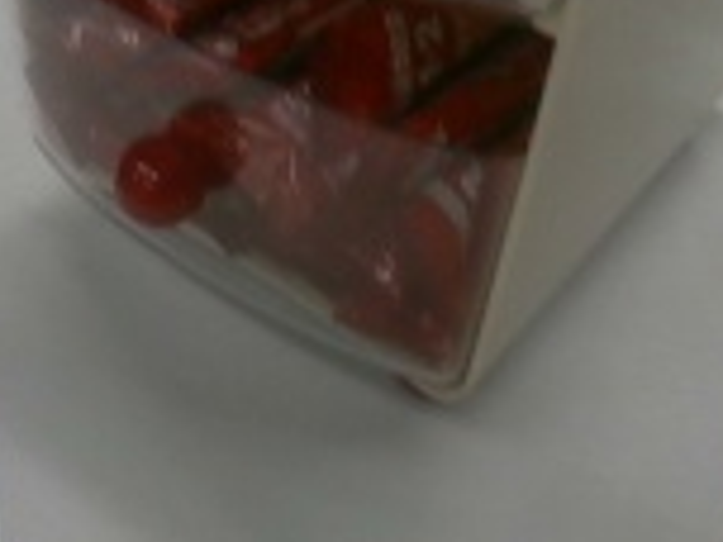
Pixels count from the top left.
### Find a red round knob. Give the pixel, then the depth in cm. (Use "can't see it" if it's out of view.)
[183, 164], 18.9 centimetres

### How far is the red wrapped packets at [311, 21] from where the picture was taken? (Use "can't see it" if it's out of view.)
18.4 centimetres or so.

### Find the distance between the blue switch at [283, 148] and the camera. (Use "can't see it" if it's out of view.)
can't see it

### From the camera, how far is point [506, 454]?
22.3 centimetres from the camera.

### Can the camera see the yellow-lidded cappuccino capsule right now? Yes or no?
no

